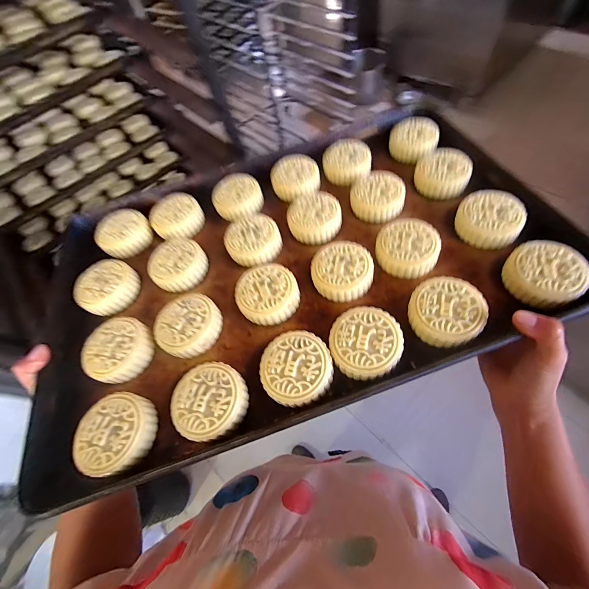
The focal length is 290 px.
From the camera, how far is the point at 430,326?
0.28 metres

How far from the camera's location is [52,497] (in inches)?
10.96

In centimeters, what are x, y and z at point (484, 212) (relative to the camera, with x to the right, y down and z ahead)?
(22.5, -9.7, 33.4)

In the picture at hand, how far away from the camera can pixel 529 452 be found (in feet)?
0.92

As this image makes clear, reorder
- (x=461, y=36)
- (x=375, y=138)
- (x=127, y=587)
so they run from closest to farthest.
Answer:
(x=127, y=587)
(x=375, y=138)
(x=461, y=36)

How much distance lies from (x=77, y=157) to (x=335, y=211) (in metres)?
0.98

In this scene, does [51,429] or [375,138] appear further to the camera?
[375,138]

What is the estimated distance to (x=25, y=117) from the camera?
784 mm

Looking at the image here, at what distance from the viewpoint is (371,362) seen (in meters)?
0.27

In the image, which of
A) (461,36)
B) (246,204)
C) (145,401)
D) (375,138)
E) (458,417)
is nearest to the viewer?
(145,401)

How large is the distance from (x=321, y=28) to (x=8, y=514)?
3.37 metres

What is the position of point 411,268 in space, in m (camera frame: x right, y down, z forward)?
(0.133, -0.030, 0.324)

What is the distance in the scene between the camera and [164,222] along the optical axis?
1.426 ft

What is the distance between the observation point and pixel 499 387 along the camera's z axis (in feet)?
0.99

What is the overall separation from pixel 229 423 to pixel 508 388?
0.28 metres

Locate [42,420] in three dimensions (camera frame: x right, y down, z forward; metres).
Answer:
(-0.252, 0.126, 0.308)

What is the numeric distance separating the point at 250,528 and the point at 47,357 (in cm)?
27.8

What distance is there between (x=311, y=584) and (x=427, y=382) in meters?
1.21

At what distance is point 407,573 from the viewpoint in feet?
0.67

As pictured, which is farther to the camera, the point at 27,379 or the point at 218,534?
the point at 27,379

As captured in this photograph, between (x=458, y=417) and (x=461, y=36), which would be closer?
(x=458, y=417)

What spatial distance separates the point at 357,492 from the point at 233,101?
249.1cm

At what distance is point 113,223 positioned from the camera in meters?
0.45
